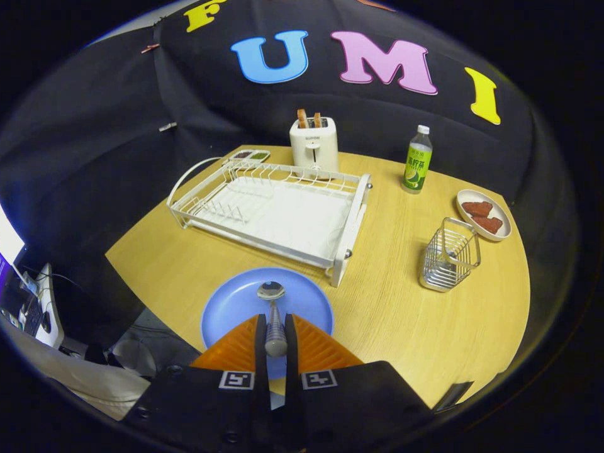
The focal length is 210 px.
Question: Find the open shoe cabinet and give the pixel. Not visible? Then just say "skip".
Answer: skip

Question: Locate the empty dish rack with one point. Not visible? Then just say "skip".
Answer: (x=272, y=211)

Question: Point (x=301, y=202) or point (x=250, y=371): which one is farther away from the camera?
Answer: point (x=301, y=202)

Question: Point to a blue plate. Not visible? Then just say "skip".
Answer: (x=234, y=302)

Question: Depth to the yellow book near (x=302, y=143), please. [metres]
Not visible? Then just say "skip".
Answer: skip

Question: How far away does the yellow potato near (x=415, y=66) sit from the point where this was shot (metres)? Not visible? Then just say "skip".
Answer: skip

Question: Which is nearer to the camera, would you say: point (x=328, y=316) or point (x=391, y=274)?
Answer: point (x=328, y=316)

